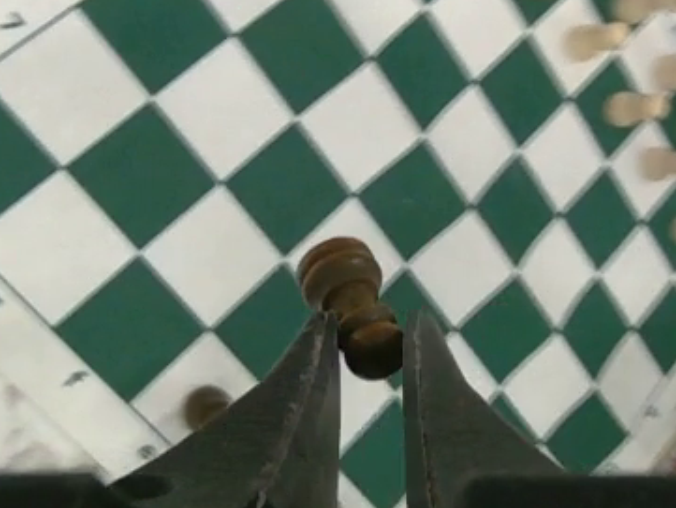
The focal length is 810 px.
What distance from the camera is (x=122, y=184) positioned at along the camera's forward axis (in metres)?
0.279

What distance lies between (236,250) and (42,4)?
4.02 inches

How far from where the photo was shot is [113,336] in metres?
0.282

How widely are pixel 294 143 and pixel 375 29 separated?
5.6 cm

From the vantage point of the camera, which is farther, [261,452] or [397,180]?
[397,180]

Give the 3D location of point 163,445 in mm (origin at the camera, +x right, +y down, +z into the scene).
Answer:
(-60, 67, 293)

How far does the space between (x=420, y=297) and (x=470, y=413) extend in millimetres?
237

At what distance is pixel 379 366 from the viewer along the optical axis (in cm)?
14.0

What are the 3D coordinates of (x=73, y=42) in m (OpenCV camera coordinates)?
(-0.085, -0.068, 0.268)

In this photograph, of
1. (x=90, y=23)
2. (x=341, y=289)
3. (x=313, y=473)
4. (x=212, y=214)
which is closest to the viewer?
(x=313, y=473)

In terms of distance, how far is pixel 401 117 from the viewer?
0.320 meters

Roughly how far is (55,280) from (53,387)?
0.035 m

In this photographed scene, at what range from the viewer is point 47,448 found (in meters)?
0.277

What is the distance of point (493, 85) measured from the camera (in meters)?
0.338

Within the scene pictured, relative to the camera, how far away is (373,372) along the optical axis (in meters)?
0.142

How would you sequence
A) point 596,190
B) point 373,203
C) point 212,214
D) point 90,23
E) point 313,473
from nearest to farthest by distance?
point 313,473, point 90,23, point 212,214, point 373,203, point 596,190

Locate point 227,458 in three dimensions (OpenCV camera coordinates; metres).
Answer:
(-0.011, 0.020, 0.083)

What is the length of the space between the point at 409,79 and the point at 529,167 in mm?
70

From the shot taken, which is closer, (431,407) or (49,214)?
(431,407)

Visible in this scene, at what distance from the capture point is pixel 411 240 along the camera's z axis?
0.327m

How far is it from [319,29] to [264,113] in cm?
3.8

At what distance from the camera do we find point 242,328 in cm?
30.1

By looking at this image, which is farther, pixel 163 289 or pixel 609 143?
pixel 609 143
